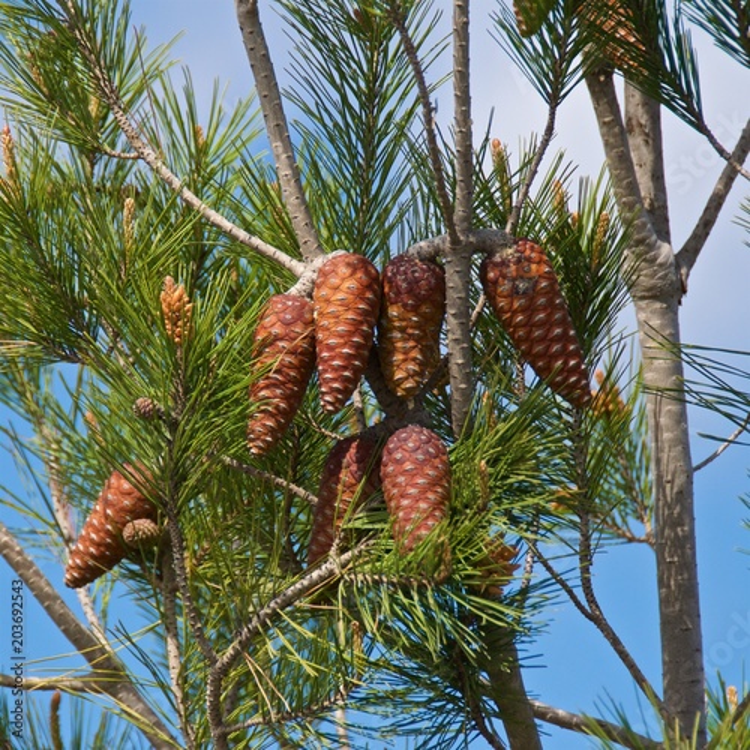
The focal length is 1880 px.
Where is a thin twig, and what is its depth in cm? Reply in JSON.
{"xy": [605, 621], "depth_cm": 120.7}
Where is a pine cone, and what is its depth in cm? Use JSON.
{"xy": [537, 317], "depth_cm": 103.1}
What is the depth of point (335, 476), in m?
1.046
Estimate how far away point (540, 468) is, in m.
1.059
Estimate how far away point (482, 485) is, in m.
1.002
